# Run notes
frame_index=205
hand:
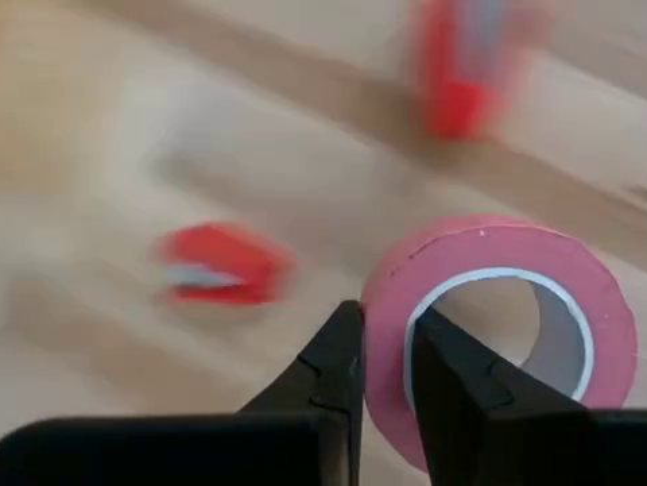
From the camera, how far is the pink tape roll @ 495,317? 14.1 cm
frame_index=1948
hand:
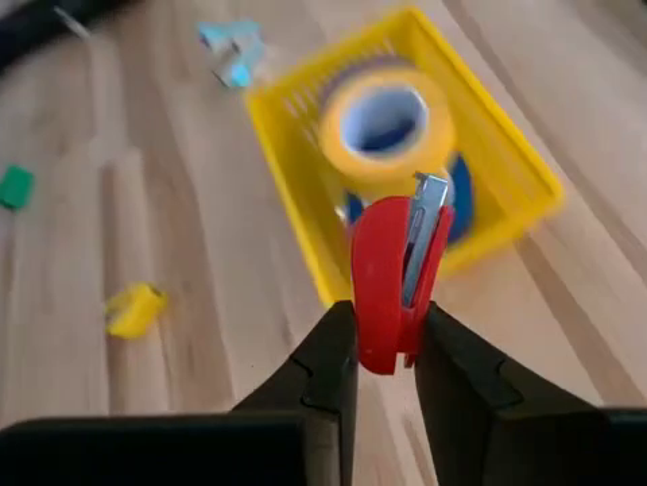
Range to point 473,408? 6.3 cm
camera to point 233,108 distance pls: 35.2 cm
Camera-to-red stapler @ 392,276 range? 9.6 cm
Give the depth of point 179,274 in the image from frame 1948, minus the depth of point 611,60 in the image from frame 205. 18.5 cm
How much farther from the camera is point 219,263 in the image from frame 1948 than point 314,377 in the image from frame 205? 22.8 cm
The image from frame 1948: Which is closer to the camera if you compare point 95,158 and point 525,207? point 525,207
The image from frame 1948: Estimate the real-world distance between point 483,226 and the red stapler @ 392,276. 15.7 cm
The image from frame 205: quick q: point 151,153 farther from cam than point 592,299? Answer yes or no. yes
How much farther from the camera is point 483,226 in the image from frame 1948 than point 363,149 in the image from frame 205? 9.4 cm
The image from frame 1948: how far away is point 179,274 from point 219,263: 3.1 cm
